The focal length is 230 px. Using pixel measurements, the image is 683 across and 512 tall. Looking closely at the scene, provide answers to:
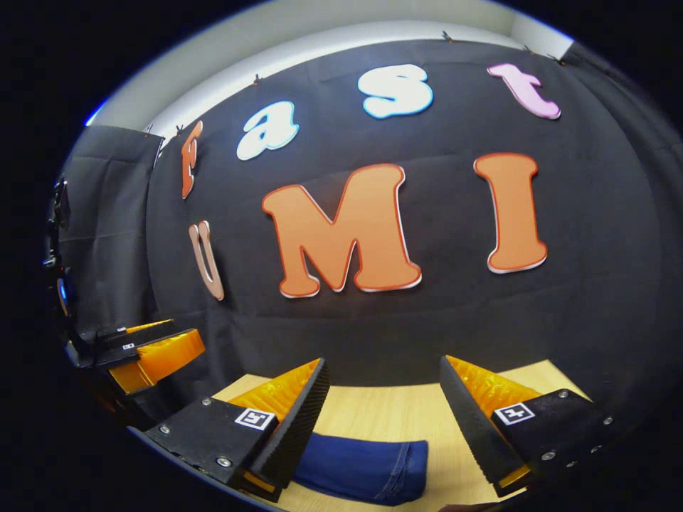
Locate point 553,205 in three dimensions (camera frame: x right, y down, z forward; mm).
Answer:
(500, -149, 352)

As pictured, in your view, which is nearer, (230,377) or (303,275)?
(303,275)

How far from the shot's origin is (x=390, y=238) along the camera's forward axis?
47.0 centimetres

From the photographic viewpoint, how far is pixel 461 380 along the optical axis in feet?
0.310

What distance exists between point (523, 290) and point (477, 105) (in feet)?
1.803

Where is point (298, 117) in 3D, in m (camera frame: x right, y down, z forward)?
(-0.139, -0.438, 0.521)

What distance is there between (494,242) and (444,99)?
434 millimetres

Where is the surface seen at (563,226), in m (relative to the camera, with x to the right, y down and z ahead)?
(0.533, -0.091, 0.350)

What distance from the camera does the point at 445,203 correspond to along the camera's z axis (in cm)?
43.4

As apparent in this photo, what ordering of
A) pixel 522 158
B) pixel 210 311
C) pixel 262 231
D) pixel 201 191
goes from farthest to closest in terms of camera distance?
1. pixel 210 311
2. pixel 201 191
3. pixel 262 231
4. pixel 522 158

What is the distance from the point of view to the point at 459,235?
1.424 ft

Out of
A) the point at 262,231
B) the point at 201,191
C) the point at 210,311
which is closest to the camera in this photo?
the point at 262,231

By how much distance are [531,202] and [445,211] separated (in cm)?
22.2

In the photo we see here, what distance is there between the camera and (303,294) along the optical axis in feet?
1.801

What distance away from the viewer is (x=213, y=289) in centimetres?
66.9

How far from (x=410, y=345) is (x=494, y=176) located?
1.679 ft

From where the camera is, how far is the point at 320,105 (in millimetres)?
498

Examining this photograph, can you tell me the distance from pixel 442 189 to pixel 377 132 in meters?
0.220

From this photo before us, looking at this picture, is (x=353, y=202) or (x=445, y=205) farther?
(x=353, y=202)

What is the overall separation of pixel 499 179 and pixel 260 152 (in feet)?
2.061

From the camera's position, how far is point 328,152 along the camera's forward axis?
19.73 inches

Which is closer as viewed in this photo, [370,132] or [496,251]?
[496,251]

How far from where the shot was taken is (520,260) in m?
0.399
